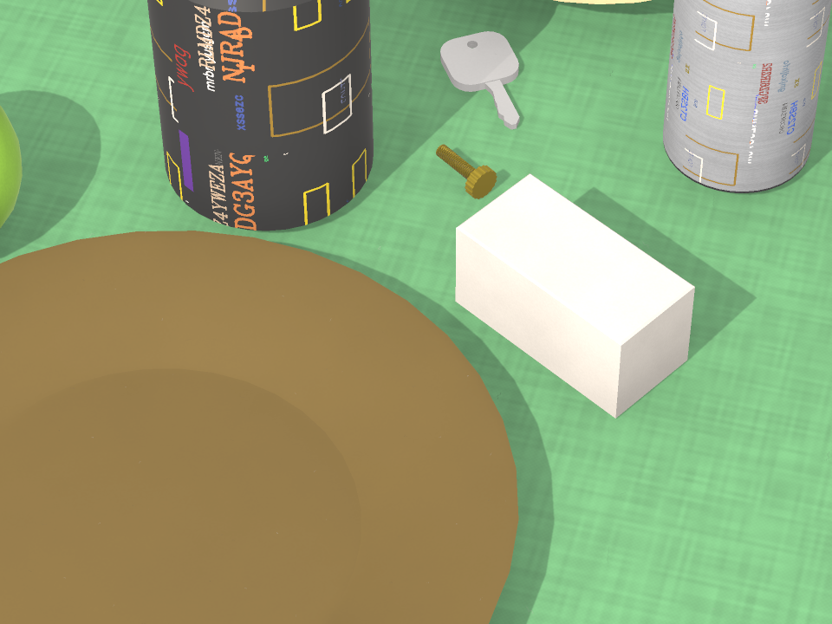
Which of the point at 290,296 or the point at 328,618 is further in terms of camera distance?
the point at 290,296

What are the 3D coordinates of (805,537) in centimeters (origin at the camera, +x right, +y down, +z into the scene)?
(12.4, 7.2, 85.6)

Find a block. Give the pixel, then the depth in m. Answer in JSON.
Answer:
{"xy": [573, 295], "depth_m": 0.875}

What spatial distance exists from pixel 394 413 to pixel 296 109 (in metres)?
0.108

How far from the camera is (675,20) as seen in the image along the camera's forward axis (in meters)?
0.921

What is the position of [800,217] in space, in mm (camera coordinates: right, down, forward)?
(135, -33, 950)

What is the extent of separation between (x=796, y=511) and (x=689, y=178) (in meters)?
0.148

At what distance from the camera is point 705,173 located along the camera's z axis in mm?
950

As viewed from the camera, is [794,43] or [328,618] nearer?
[328,618]

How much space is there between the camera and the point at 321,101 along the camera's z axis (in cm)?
90.2

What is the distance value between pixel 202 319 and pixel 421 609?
142 mm

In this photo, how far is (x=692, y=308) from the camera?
0.885 metres

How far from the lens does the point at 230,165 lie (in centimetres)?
91.7

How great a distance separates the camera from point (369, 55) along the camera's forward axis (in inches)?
36.29

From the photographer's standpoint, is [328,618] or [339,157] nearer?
[328,618]

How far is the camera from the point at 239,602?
836 mm

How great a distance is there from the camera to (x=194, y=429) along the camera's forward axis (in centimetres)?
88.2

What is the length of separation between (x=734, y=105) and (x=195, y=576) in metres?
0.248
